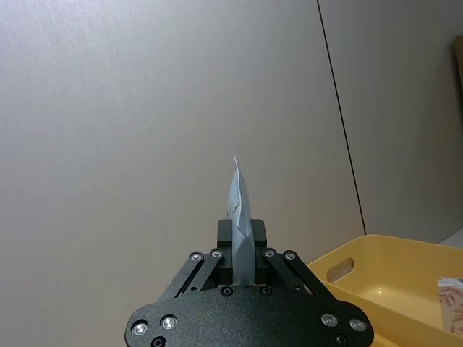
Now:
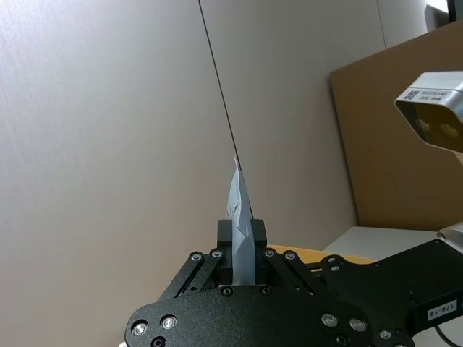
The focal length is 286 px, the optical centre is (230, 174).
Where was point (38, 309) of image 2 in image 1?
[160, 277]
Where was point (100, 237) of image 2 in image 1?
[212, 214]
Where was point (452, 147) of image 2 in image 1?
out of view
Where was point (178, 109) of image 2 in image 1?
[287, 84]
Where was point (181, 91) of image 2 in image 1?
[291, 64]
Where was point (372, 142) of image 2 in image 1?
out of view
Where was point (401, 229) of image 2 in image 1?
out of view
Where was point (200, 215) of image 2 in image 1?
[306, 198]
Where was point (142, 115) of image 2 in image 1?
[253, 90]
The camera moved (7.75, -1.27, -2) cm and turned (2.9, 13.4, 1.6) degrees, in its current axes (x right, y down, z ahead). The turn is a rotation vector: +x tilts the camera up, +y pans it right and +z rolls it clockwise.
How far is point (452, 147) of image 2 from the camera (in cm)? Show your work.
Same point in image 1: out of view, so can't triangulate
Depth ≈ 16.2 cm
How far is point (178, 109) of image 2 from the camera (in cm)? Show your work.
Same point in image 1: (287, 84)
Lens distortion: small
With the camera's turn undone = (287, 84) rotated by (-2.9, -13.4, -1.6) degrees = (217, 101)
Parallax in x = 217 - 178 = 39 px
Pixels from centre = 217 - 230 = -13 px
Depth = (focal length × move right - pixels from centre × move ahead) / parallax = (286 × 7.75 - (-13) × (-2)) / 39 = (2216.5 - 26) / 39 = 2190.5 / 39 = 56.2 cm
